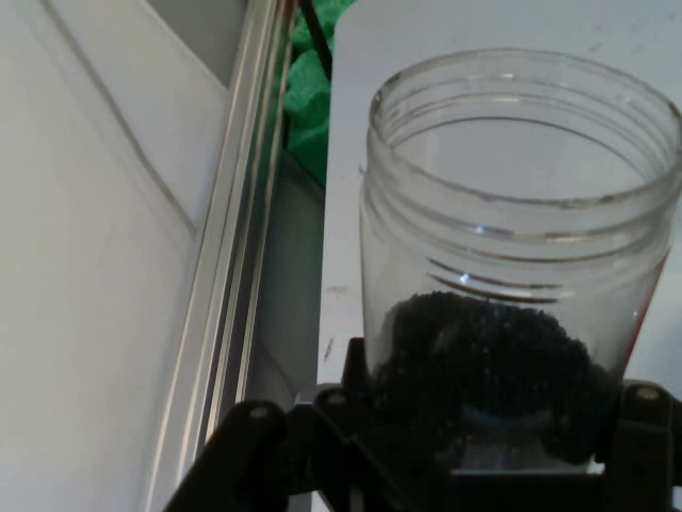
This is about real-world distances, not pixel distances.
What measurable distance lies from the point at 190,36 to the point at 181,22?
0.065ft

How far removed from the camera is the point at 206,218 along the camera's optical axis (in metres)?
0.722

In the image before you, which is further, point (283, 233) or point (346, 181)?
point (283, 233)

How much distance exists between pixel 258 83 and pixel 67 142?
0.293 m

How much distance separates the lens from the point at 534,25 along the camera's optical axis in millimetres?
572

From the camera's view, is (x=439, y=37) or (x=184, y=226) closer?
(x=439, y=37)

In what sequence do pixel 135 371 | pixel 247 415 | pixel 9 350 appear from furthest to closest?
pixel 135 371, pixel 9 350, pixel 247 415

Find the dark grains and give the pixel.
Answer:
(480, 364)

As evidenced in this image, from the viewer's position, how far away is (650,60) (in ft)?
1.554

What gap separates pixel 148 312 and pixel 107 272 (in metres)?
0.059

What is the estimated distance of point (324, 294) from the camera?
0.530 m

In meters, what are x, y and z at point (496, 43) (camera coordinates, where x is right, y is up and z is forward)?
(0.140, 0.193, 0.587)

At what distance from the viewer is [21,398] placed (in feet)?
1.690

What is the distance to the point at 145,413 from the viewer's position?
61.1cm

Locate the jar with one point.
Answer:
(512, 289)

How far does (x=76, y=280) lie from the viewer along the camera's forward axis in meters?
0.596

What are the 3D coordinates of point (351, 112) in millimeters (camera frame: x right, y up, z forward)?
(10, 147, 659)

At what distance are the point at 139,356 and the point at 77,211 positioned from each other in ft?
0.497

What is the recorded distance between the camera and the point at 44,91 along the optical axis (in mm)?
632
